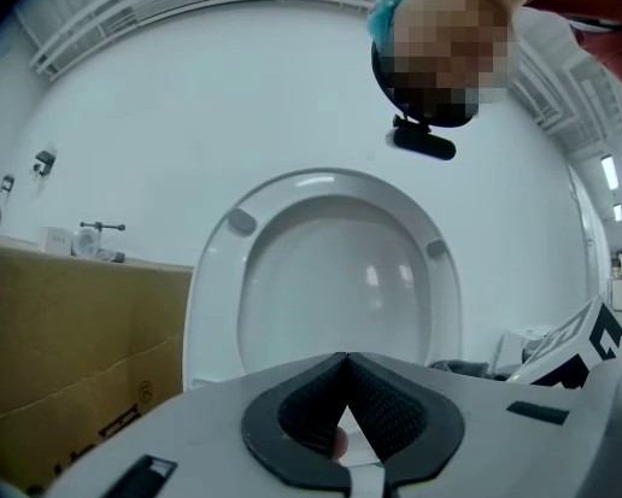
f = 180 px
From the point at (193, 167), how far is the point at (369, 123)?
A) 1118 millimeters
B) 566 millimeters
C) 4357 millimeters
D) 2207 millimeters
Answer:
B
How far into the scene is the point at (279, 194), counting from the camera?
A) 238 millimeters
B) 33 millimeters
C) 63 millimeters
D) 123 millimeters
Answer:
A
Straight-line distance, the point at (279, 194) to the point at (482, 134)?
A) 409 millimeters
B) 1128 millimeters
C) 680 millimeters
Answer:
B
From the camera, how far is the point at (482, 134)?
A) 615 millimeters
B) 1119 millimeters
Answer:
A
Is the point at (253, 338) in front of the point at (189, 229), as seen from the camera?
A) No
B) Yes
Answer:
B
